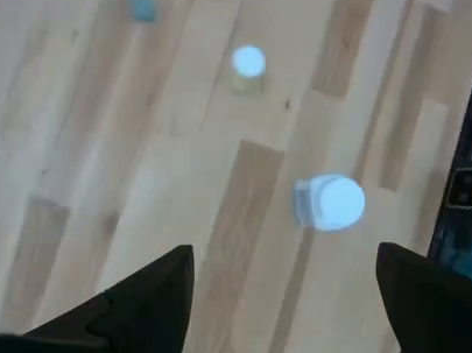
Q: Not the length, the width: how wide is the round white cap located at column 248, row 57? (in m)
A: 0.028 meters
